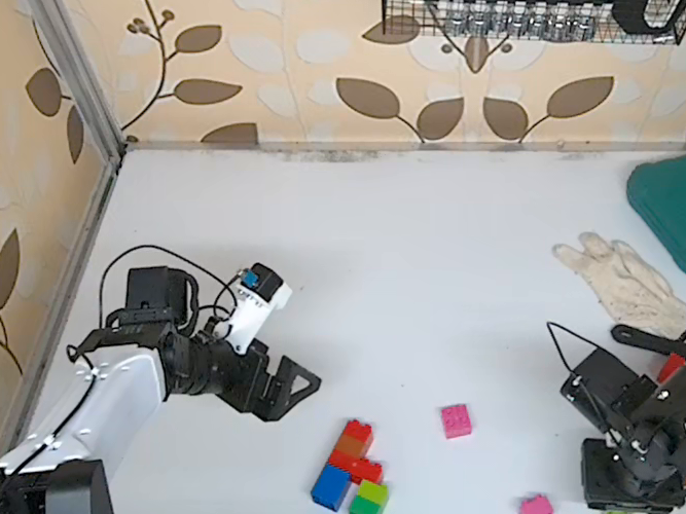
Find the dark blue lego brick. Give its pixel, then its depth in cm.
(331, 487), 87.9 cm
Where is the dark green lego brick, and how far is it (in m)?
(364, 511), 0.845 m
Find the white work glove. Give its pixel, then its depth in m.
(629, 289), 1.045 m
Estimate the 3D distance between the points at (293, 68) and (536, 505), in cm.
70.7
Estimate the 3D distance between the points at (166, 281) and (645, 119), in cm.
81.4
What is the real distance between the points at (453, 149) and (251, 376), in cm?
59.3
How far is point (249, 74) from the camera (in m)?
1.16
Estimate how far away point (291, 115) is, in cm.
121.7
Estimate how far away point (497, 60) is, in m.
1.14
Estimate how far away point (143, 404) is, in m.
0.60
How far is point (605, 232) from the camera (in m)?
1.12
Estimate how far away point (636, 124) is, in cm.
123.1
